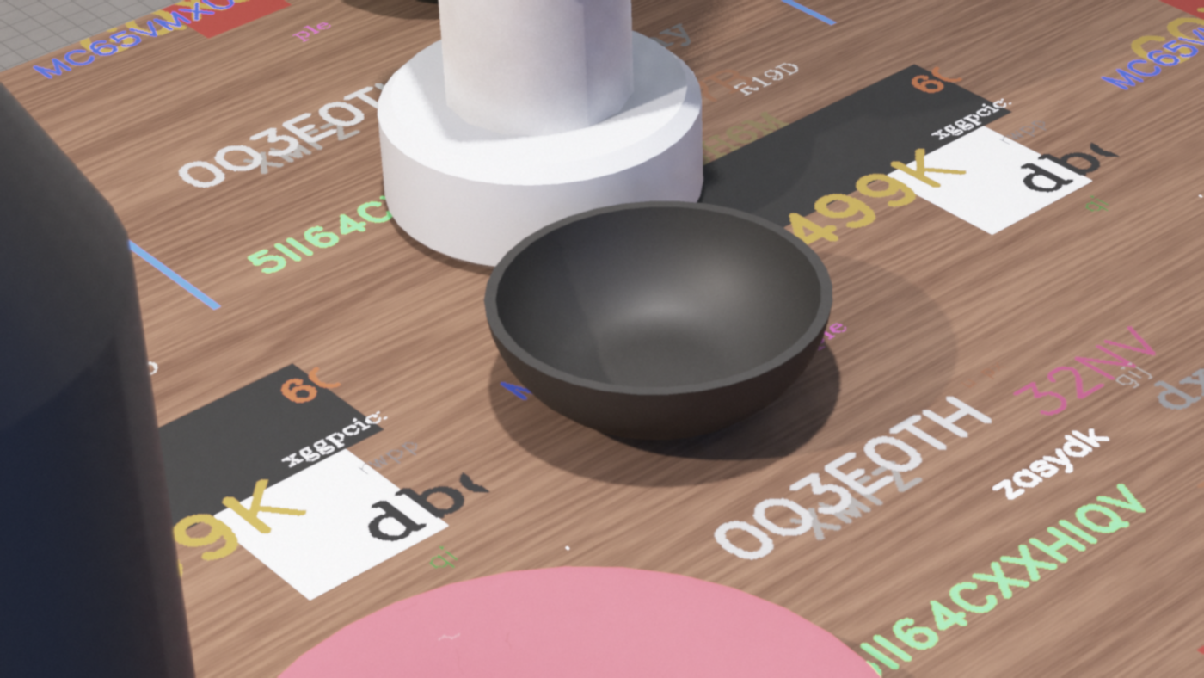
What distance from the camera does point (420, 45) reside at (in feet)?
2.972

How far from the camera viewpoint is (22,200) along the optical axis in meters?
0.355

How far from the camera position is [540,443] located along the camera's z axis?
28.76 inches

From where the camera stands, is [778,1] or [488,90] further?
[778,1]

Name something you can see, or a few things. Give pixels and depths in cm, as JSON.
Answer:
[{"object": "bowl", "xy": [659, 316], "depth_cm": 76.6}]

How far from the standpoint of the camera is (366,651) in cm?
64.3

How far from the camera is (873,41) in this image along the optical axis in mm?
898

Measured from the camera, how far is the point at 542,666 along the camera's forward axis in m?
0.647

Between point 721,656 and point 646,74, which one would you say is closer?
point 721,656

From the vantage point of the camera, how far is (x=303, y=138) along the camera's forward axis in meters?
0.860

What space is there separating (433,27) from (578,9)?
6.03 inches

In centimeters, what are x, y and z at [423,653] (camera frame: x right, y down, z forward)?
(-4.0, 7.1, 64.6)

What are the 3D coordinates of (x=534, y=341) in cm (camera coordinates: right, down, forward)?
(-1.8, 0.1, 74.8)

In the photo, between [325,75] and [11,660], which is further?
[325,75]

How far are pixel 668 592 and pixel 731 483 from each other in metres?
0.065

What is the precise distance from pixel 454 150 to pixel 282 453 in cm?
10.5

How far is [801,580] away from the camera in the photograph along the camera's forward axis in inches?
26.85

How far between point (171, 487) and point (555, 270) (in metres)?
0.117
